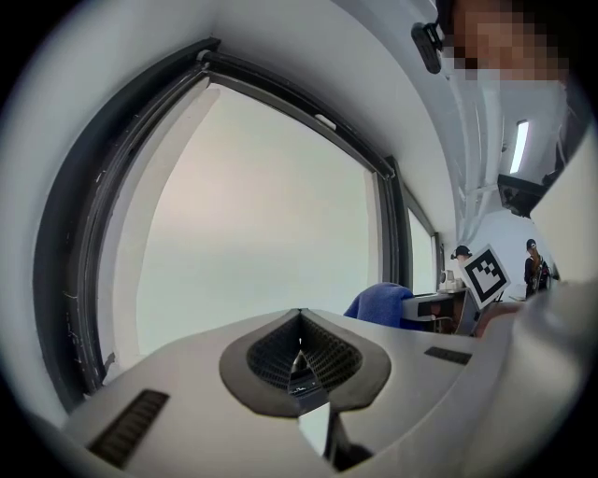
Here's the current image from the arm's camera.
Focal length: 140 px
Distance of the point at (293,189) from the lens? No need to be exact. 352mm
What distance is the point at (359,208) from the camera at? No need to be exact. 513mm
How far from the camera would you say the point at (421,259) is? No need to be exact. 1034mm
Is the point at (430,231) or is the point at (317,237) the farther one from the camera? the point at (430,231)
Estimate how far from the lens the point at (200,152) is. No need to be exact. 231mm
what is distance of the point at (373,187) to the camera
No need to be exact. 602mm
